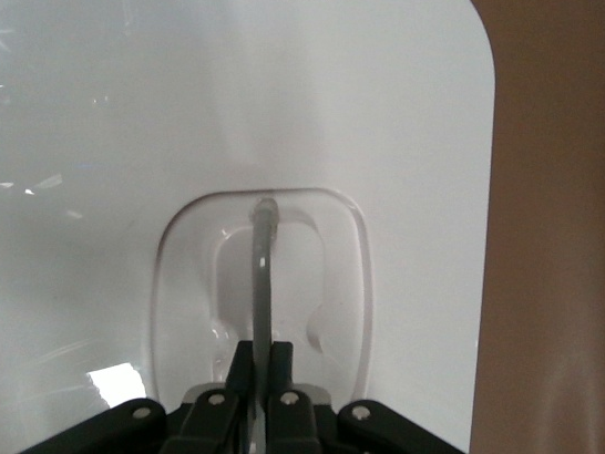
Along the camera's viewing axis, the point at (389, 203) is 200 millimeters out.
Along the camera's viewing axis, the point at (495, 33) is 395 millimeters out.
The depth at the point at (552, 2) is 395 millimeters.
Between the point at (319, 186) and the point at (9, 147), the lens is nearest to the point at (9, 147).
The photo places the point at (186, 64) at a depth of 160 millimeters.
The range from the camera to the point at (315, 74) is 175 millimeters.
